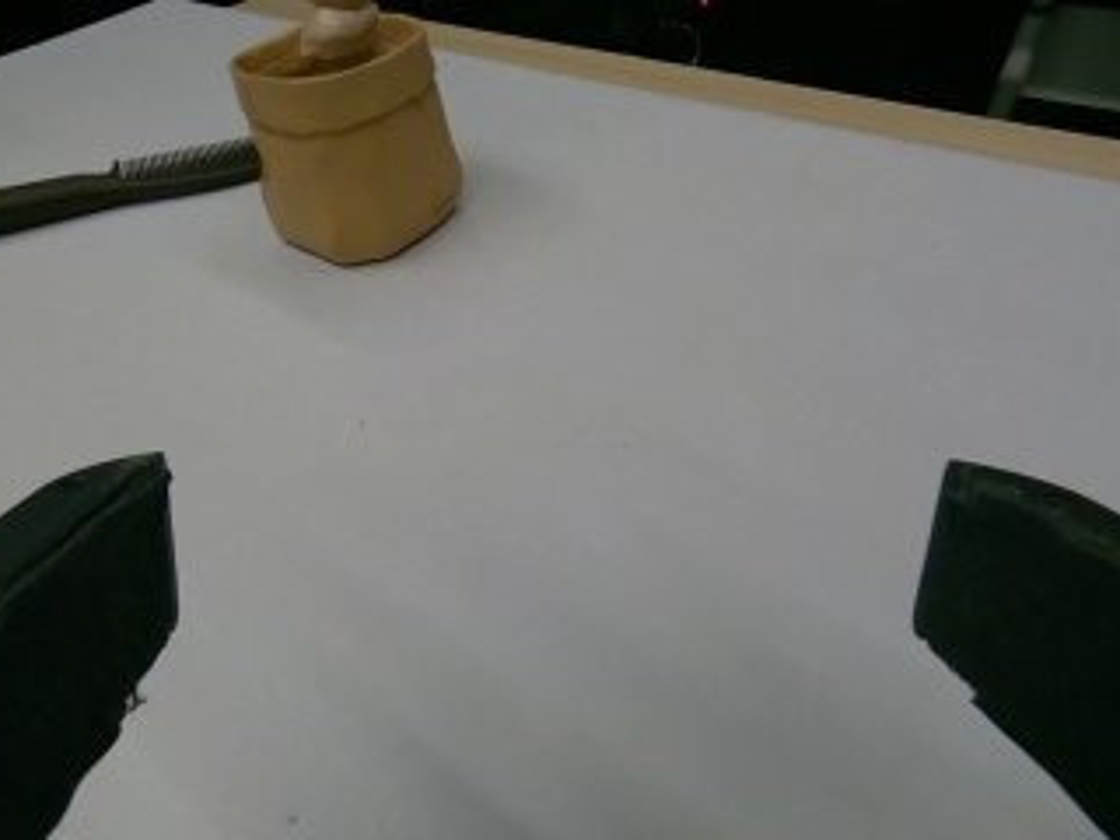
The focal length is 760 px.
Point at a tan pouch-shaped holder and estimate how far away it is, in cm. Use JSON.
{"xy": [362, 173], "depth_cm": 28.8}
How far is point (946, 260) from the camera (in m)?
0.28
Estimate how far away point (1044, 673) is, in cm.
7.3
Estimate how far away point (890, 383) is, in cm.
23.7
